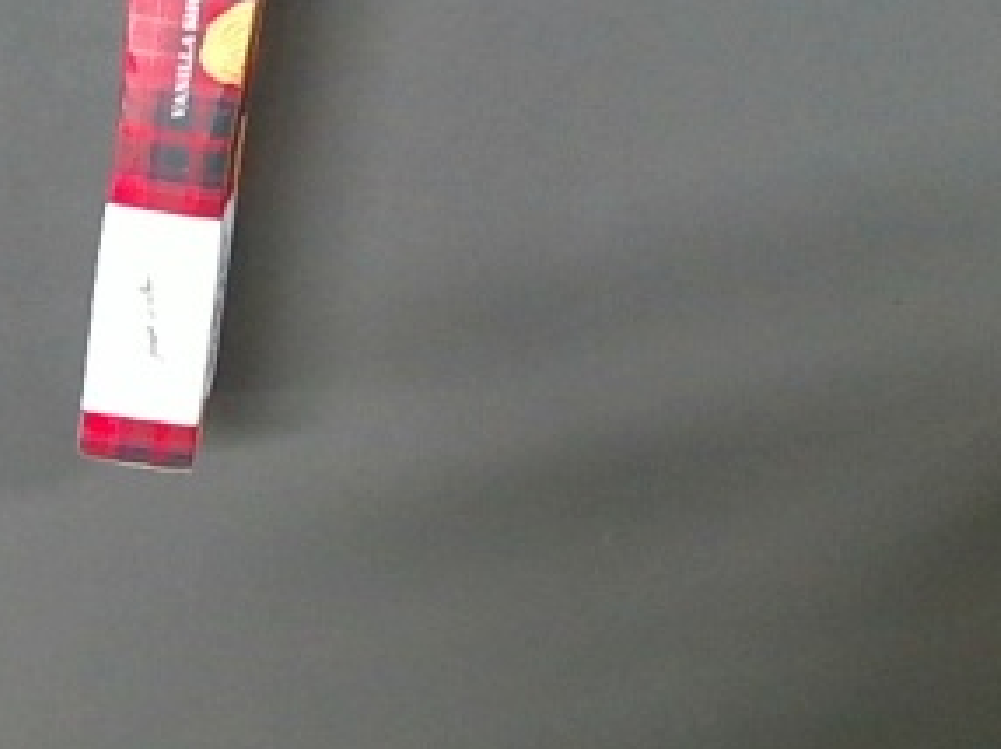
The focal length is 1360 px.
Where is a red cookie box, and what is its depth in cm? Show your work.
Pixel: (180, 141)
Endpoints: (117, 135), (239, 150)
Span in pixels = √((239 - 117)² + (150 - 135)²) = 123 px
True span ≈ 4.0 cm
Depth = focal length × true span / span in pixels = 1360 × 4.0 / 123 = 44.2 cm
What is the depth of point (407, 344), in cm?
57.1
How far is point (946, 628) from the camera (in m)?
0.61
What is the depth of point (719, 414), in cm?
58.1
